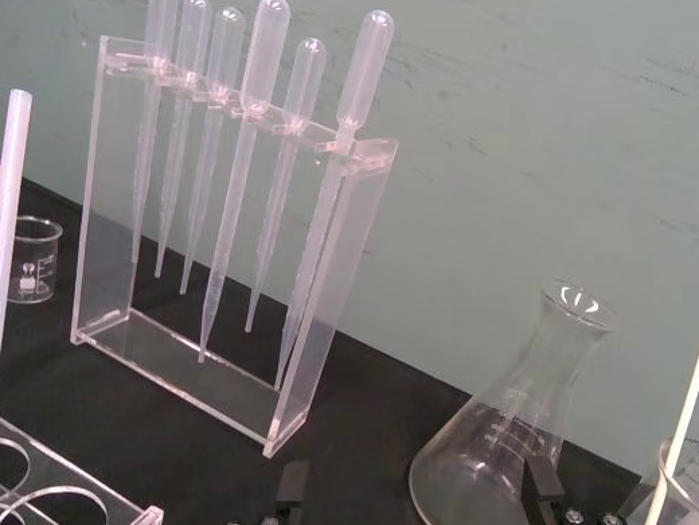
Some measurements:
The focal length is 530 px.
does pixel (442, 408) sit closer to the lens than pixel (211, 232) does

Yep.

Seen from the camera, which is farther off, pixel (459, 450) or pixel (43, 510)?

Pixel (459, 450).

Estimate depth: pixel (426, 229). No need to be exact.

68 cm.

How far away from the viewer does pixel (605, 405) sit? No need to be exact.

64 cm.

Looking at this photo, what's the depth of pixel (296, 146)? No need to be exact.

26 cm.

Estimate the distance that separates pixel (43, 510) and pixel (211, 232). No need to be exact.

52 cm.

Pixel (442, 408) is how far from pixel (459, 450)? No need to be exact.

12 cm.

